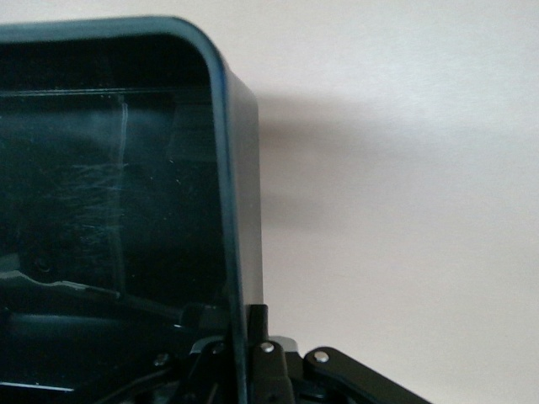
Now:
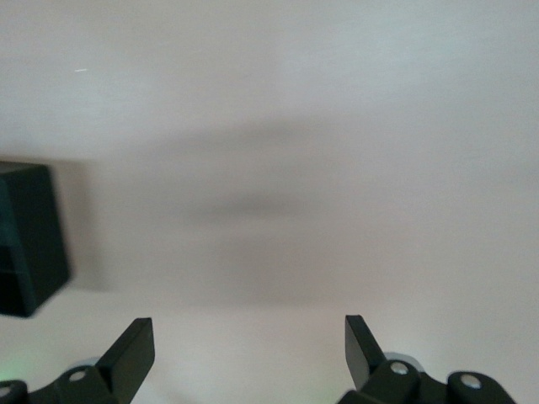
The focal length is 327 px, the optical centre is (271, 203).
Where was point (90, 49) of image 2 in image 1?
out of view
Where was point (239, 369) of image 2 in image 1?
out of view
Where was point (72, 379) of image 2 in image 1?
on the gripper
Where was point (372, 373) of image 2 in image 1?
on the gripper
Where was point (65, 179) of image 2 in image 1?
out of view
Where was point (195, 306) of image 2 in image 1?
out of view
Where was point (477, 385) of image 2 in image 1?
on the gripper
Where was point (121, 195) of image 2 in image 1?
out of view
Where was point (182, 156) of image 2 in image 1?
out of view
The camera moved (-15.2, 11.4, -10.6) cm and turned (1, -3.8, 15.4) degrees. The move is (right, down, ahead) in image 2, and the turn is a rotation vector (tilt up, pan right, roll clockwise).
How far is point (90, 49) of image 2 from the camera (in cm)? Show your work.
Same point in image 1: out of view, so can't triangulate
Estimated depth ≈ 46.8 cm
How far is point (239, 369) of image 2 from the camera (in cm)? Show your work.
Same point in image 1: out of view, so can't triangulate
Estimated depth ≈ 61.5 cm
